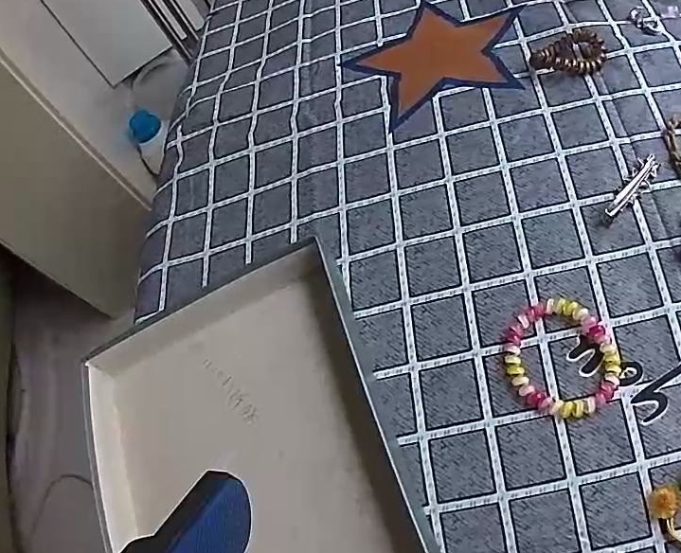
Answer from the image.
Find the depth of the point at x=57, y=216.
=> 99.0 cm.
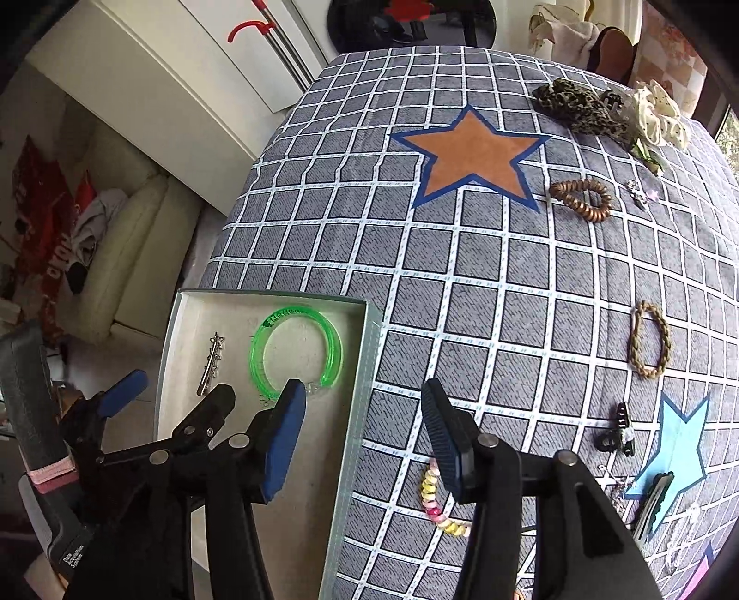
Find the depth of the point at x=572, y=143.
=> 18.9 cm.
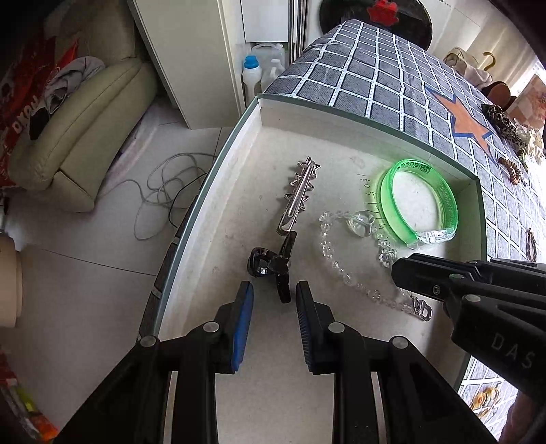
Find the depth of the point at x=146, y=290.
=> 68.0 cm.
